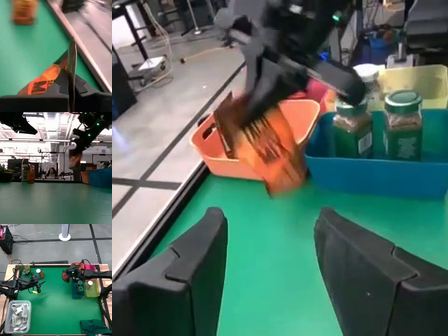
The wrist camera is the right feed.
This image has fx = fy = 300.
**Is 400 mm more than the distance from the fingertips to the packet located at (266, 145)? Write 1 for yes and 0 for no.**
1

